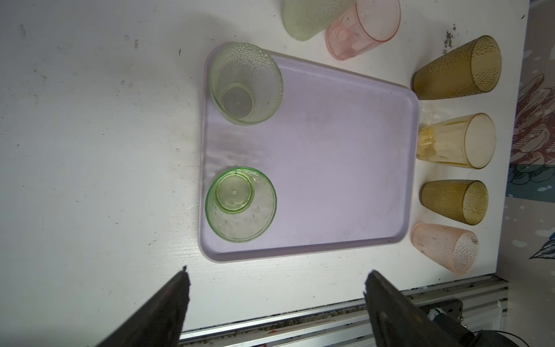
1. If the robot was trying to centre the low pink translucent tumbler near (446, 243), did its aim overshoot to the left?
Options: yes | no
yes
2. To reach the low pink translucent tumbler from the image centre, should the gripper move towards or away from the image's right edge?
Options: towards | away from
towards
